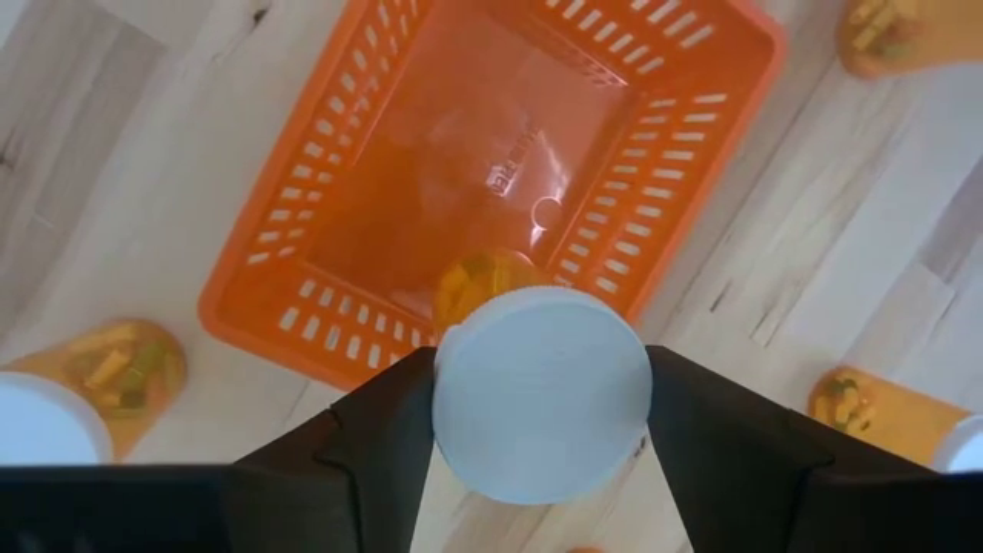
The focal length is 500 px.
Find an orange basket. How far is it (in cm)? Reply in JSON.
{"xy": [519, 125], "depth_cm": 19.1}
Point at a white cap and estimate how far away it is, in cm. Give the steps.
Position in the image: (544, 374)
Opposite edges: (435, 395), (650, 395)
Span in pixels = 650 - 435 = 215 px
Real span ≈ 4.2 cm
Depth = focal length * real span / span in pixels = 500 * 4.2 / 215 = 9.8 cm
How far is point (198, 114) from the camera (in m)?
0.17
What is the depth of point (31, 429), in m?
0.12
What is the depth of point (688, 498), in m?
0.09
